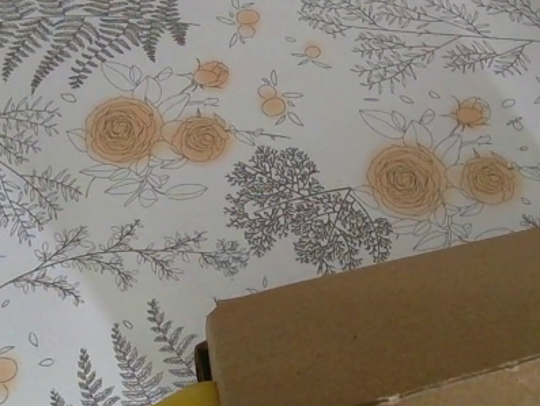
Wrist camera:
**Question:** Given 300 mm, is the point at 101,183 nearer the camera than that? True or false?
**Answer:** True.

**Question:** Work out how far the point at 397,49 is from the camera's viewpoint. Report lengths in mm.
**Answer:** Approx. 305 mm.

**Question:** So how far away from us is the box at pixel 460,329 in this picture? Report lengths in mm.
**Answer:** Approx. 105 mm.

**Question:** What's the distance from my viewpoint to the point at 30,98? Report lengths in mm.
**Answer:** Approx. 274 mm.

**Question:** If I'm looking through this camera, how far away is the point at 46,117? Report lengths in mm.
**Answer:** Approx. 270 mm.

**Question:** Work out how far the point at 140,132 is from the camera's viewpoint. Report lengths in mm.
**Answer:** Approx. 271 mm.

